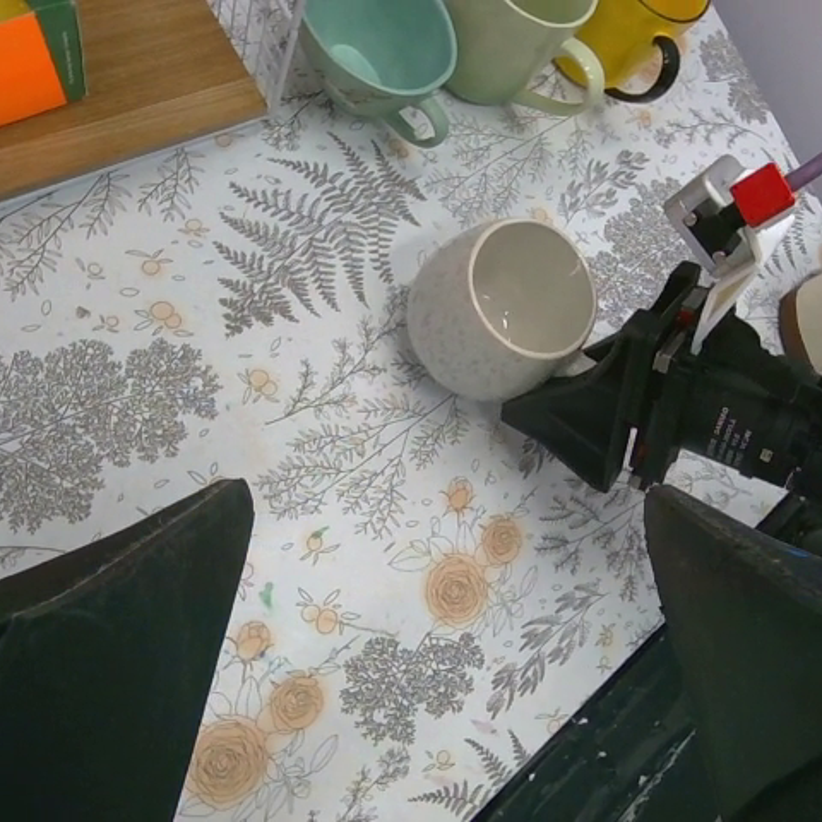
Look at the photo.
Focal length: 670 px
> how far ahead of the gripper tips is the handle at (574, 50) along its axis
34.2 centimeters.
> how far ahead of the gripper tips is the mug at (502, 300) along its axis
22.1 centimeters.
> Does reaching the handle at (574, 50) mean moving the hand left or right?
Right.
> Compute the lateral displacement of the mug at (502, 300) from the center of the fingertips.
Right by 2.9 centimeters.
